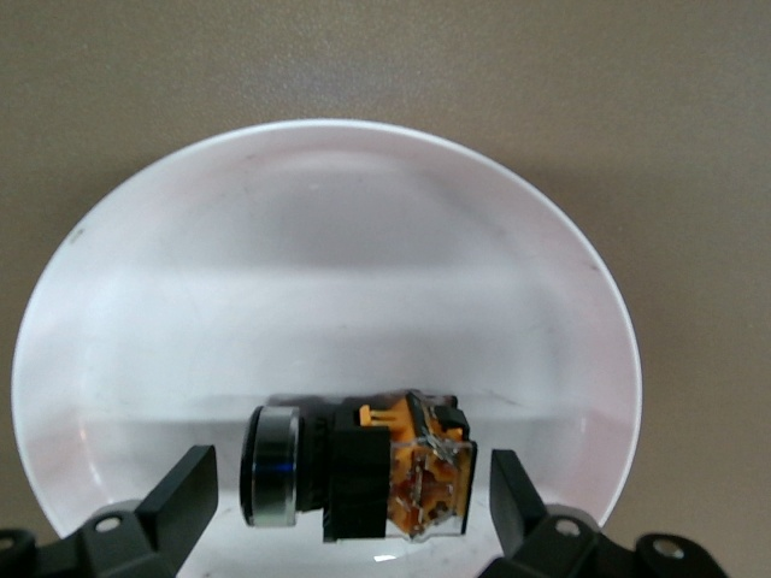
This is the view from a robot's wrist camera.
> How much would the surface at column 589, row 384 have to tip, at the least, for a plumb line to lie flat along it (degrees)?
54
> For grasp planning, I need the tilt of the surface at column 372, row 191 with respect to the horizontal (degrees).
13
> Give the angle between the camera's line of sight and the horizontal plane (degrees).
73
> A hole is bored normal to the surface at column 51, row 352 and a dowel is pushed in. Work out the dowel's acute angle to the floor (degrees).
38
